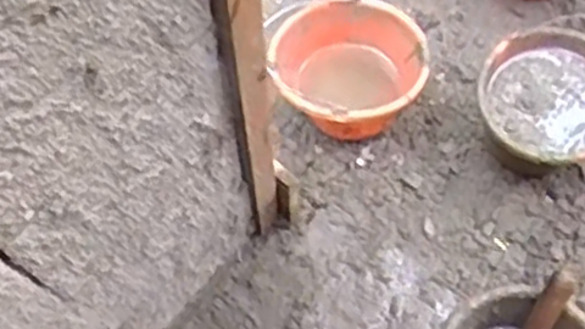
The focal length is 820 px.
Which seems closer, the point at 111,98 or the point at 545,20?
the point at 111,98

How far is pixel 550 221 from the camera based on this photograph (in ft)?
4.311

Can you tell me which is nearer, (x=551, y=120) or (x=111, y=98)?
(x=111, y=98)

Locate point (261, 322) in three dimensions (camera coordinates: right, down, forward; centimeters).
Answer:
(-4.6, 23.6, 122.8)

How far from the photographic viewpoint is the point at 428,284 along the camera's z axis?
1242 millimetres

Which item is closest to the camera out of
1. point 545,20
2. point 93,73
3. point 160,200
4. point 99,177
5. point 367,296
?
point 93,73

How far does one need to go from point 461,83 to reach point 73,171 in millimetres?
910

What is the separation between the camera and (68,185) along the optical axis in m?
0.643

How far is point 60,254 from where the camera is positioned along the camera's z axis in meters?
0.712

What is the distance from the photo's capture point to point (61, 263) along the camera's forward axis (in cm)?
72.2

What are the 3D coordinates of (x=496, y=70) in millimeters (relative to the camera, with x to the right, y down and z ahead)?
(321, -148, 1291)

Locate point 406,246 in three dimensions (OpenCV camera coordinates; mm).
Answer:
(178, 128, 1279)

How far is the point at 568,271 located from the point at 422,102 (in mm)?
361

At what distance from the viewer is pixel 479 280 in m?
1.275

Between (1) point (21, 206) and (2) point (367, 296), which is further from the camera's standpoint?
(2) point (367, 296)

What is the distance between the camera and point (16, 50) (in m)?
0.484

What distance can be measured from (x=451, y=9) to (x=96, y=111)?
3.158 ft

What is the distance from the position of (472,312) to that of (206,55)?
22.52 inches

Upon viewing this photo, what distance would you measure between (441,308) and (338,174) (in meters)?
0.267

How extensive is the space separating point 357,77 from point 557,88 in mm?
318

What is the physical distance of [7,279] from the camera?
65.9 centimetres

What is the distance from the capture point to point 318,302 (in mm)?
1238

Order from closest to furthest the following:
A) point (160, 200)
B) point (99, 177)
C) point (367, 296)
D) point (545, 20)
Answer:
point (99, 177) < point (160, 200) < point (367, 296) < point (545, 20)
